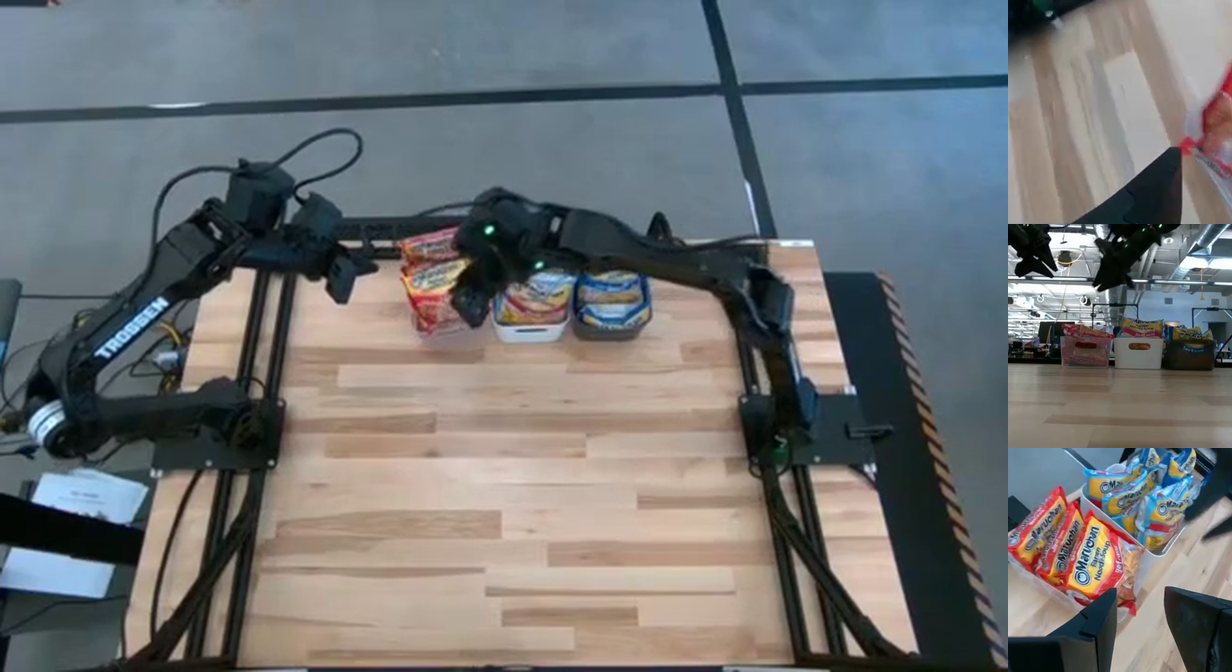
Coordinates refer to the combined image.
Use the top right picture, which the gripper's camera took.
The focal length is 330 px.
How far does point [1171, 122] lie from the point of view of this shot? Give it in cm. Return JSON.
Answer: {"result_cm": 34.6}
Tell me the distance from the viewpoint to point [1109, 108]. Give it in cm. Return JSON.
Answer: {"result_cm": 38.5}
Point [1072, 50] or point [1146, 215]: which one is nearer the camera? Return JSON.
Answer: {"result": "point [1146, 215]"}
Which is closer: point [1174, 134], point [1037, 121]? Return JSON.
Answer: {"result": "point [1174, 134]"}
